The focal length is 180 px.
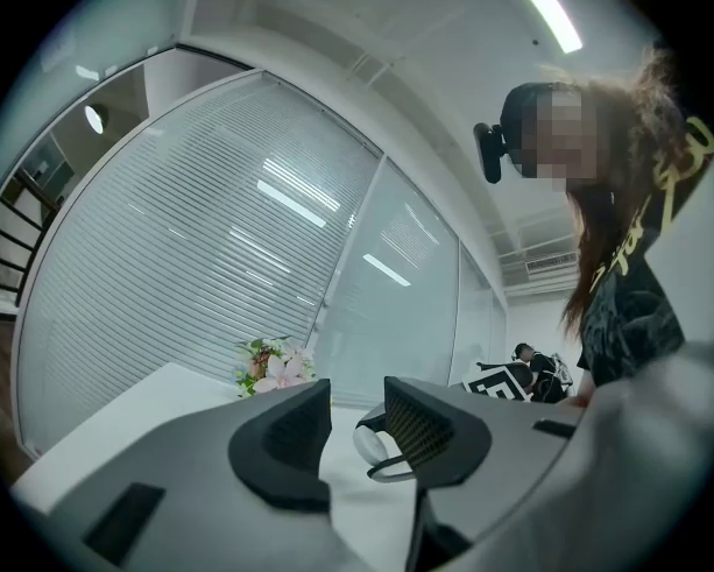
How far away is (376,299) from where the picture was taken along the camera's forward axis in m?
0.85

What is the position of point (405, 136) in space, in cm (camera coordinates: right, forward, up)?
(47.0, 135.8, 142.1)

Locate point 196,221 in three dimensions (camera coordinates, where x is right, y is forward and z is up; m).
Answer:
(-0.568, 0.473, 0.230)

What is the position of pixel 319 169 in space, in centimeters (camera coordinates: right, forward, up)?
(-19.2, 81.1, 60.9)

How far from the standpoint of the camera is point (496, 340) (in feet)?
6.45

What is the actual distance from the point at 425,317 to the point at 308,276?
0.76 metres

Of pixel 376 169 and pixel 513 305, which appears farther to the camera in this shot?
pixel 513 305

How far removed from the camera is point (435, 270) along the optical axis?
1211 millimetres

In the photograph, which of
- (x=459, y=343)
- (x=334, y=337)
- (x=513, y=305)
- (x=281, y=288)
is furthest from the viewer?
(x=513, y=305)

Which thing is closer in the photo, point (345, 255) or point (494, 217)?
point (345, 255)

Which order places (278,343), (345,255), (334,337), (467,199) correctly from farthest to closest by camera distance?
(467,199) > (345,255) > (334,337) > (278,343)

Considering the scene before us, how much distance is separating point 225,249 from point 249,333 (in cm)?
30.7

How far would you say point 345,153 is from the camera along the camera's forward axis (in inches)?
36.89

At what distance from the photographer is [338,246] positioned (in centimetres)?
79.1

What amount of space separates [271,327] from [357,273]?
43.5 cm

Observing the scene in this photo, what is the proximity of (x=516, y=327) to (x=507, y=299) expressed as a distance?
0.54 meters

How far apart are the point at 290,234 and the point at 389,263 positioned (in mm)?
531

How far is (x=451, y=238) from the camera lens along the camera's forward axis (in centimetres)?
148.5

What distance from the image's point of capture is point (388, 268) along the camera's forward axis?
94.0 centimetres

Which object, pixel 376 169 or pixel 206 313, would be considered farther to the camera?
pixel 376 169

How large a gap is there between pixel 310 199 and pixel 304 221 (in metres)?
0.13

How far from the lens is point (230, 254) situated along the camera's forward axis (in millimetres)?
536

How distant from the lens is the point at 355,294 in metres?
0.79
